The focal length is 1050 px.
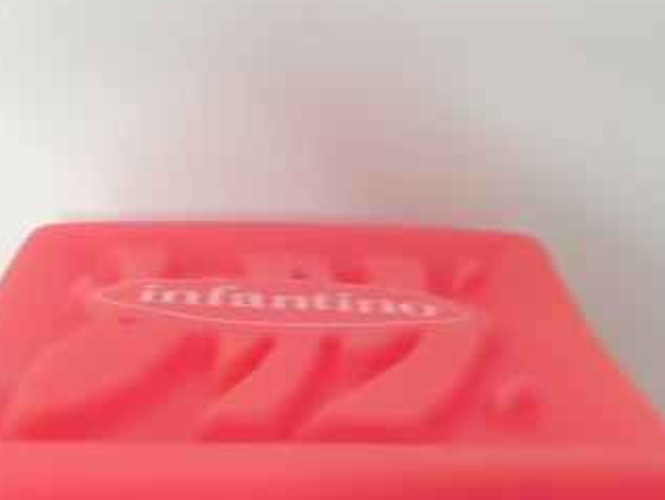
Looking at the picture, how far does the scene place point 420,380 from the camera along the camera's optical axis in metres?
0.080

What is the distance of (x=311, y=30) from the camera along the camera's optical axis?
113 millimetres

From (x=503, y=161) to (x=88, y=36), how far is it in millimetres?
47

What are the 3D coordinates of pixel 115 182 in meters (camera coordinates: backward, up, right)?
(-0.117, 0.008, -0.024)

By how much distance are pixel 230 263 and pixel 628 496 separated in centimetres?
4.6

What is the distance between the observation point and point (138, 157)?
0.116m

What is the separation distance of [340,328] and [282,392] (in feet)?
0.035

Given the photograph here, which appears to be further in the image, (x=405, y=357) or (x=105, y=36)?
(x=105, y=36)

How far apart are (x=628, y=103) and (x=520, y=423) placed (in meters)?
0.052

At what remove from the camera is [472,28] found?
11.3cm

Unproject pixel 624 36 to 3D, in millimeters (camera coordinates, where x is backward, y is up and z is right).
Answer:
(-114, 23, 31)

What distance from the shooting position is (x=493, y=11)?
113 mm

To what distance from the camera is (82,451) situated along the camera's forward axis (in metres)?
0.070

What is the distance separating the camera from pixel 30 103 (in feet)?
0.375

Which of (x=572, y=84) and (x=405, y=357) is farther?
(x=572, y=84)

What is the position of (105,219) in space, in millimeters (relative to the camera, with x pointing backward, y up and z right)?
(-118, 3, -26)

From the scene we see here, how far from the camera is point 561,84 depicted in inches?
4.53

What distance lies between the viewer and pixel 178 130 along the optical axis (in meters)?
0.115

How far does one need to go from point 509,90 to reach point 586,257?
0.021m

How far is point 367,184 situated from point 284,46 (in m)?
0.018
